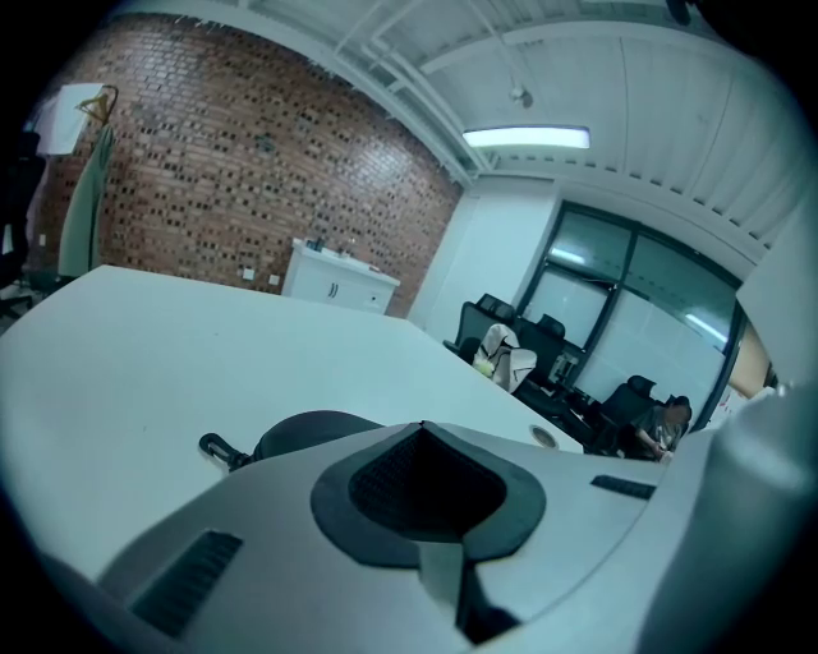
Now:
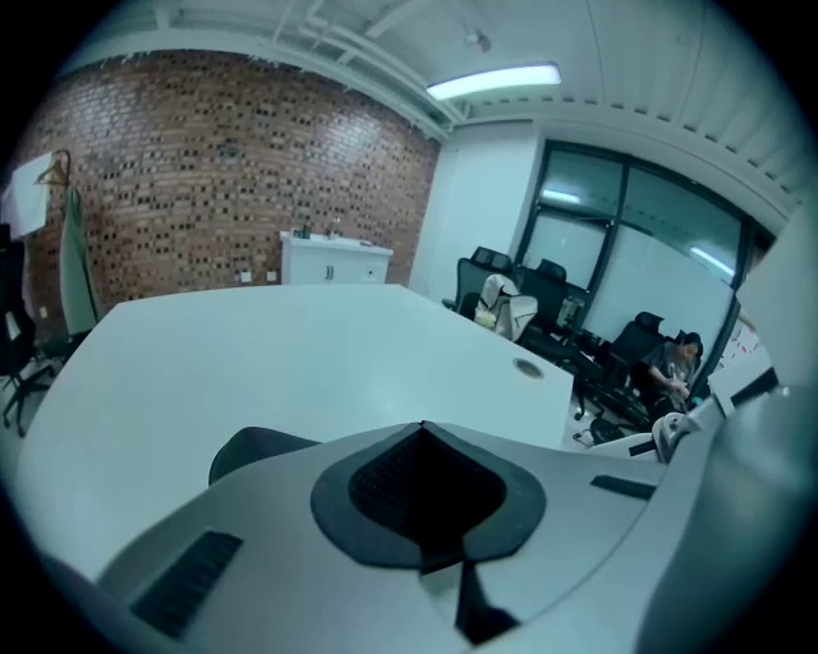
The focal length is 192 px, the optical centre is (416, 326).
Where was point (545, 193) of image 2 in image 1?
[553, 251]
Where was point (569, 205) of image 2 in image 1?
[575, 265]
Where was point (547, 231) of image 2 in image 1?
[551, 288]
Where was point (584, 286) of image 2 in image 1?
[581, 345]
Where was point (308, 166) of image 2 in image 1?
[336, 182]
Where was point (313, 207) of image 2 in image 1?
[332, 222]
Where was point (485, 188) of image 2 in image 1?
[498, 238]
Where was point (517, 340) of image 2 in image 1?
[513, 392]
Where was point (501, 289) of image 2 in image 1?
[503, 339]
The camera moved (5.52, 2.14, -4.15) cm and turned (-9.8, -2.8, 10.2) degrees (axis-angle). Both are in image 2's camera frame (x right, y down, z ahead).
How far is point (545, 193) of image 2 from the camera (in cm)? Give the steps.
Same point in image 1: (553, 251)
Lens distortion: too large to triangulate
Estimated depth ≈ 171.5 cm
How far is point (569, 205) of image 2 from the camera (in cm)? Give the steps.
Same point in image 1: (575, 265)
Lens distortion: too large to triangulate
Estimated depth ≈ 156.6 cm
